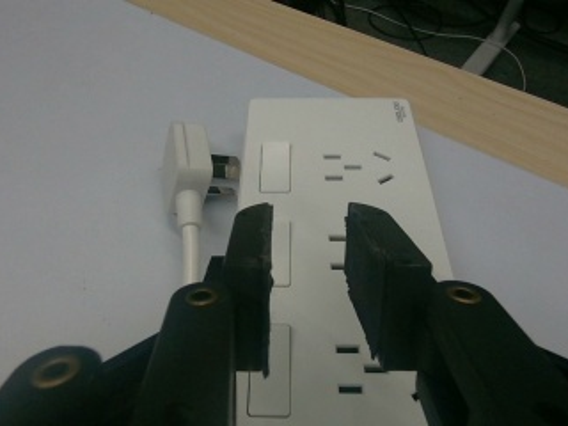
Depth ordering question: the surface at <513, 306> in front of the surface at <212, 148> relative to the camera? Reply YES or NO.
YES
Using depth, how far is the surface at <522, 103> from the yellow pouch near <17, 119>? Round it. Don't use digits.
not in view
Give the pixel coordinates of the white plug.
<189, 164>
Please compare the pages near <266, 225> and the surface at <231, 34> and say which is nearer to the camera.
not in frame
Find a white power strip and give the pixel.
<343, 178>
